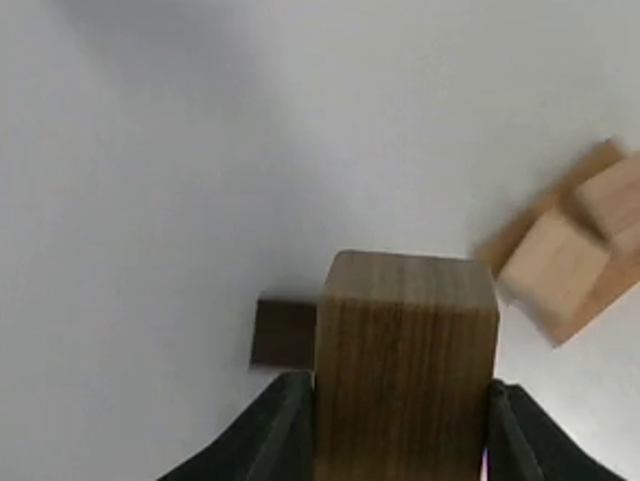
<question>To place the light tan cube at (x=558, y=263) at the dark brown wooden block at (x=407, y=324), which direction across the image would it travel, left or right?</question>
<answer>left</answer>
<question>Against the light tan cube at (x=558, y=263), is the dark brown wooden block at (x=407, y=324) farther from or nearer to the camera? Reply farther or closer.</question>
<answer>closer</answer>
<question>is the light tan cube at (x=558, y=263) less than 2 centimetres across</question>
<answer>No.</answer>
